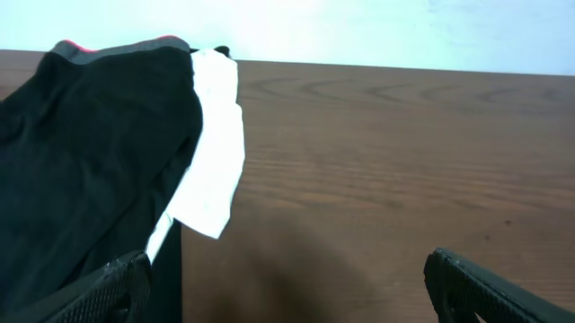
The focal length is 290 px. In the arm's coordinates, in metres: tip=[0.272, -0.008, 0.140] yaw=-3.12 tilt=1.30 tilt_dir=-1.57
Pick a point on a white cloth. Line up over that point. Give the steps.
White cloth: pixel (200, 202)
Where the gripper would land: below the picture
Gap right in the picture ≈ -0.077 m
Gap up in the picture ≈ 0.140 m
Picture right, in the arm's axes = (cos(yaw), sin(yaw)) = (cos(-3.12), sin(-3.12)) = (-1.000, -0.022)
Picture up, in the arm's axes = (-sin(yaw), cos(yaw)) = (0.022, -1.000)
Move = gap right * picture right + gap up * picture up = -0.077 * (-1.000, -0.022) + 0.140 * (0.022, -1.000) = (0.080, -0.138) m
New position = tip + move = (0.272, -0.008) + (0.080, -0.138) = (0.352, -0.146) m
Length of the move = sqrt(0.080^2 + (-0.138)^2) = 0.160 m
Lined up already (within 0.02 m)? 0.160 >= 0.02, so no
